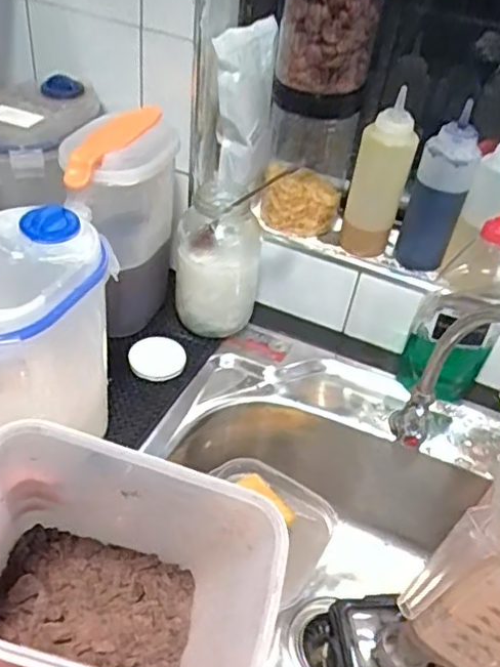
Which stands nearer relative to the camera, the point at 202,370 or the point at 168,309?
the point at 202,370

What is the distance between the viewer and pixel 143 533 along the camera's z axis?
1.327 feet

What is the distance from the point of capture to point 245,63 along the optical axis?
704 mm

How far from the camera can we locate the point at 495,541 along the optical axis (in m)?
0.543

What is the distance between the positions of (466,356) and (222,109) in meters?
0.381

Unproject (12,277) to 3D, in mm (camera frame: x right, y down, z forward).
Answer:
(-174, -41, 464)

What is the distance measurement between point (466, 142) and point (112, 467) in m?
0.539

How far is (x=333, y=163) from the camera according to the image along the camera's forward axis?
0.772 m

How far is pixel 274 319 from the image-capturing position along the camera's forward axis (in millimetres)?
817

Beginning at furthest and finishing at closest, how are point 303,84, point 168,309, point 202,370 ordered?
point 168,309 > point 202,370 > point 303,84

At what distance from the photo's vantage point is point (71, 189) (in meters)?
0.598

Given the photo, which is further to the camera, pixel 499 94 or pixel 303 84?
pixel 499 94

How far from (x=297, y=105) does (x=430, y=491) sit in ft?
1.509

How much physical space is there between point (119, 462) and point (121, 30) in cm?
55.0

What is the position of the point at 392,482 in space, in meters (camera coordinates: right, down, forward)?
(0.168, 0.175, 0.744)

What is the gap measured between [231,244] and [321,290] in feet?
0.486

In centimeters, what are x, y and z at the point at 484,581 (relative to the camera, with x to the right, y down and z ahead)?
(21.5, 22.7, 57.5)

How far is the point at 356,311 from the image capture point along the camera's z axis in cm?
80.8

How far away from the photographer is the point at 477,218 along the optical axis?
699 millimetres

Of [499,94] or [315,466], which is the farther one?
[499,94]

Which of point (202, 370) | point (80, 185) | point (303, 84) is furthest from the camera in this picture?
point (202, 370)

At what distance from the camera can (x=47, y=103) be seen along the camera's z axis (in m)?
0.675

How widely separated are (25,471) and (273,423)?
462 mm
